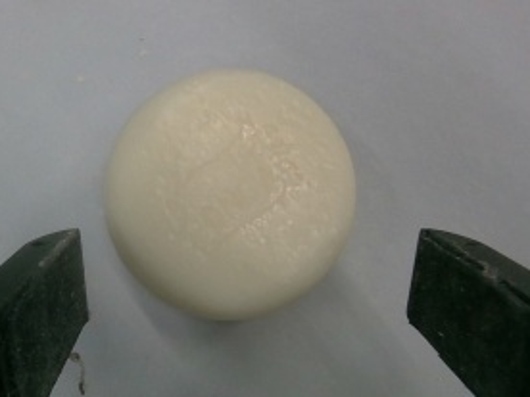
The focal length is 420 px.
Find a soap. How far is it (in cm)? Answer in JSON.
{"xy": [231, 185], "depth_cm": 9.9}
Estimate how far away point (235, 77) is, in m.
0.10
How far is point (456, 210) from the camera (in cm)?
12.9
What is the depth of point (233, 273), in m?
0.10
